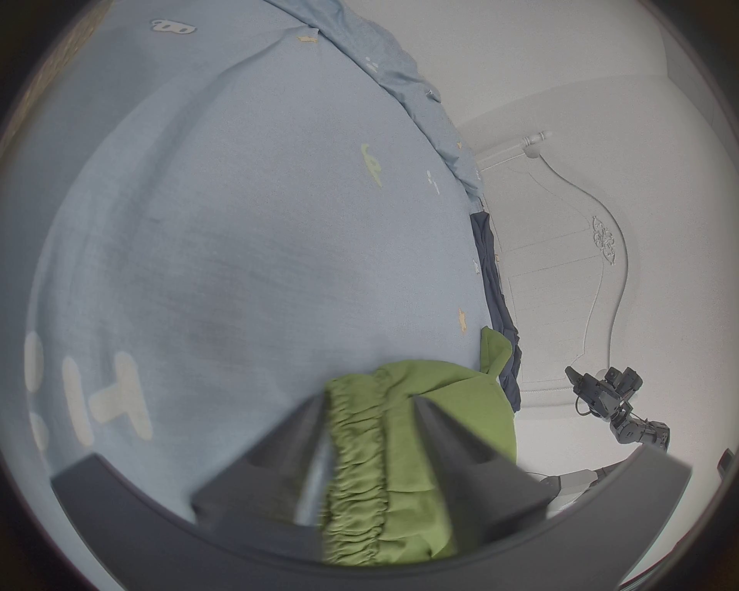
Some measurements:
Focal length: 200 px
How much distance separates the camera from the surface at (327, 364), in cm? 9.2 centimeters or so.
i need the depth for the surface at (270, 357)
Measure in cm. 7.2 centimeters, roughly.
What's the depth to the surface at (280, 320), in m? 0.079 meters.
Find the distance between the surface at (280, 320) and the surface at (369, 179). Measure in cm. They're about 14.0 centimeters apart.
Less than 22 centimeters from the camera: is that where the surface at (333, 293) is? Yep
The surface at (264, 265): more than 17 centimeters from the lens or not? Nope
